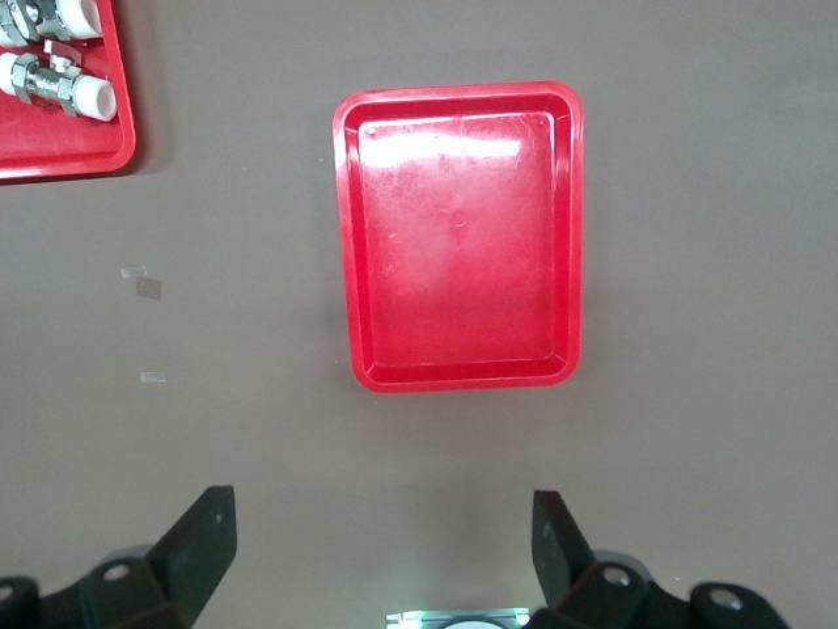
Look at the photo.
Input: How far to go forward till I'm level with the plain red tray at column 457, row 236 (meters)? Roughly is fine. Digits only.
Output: 0.43
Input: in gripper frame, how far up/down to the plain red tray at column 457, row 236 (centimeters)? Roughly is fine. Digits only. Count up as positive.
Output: 10
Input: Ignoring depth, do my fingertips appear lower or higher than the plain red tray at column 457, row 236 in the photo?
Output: lower
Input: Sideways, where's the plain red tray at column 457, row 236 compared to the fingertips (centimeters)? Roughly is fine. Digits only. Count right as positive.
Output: 6
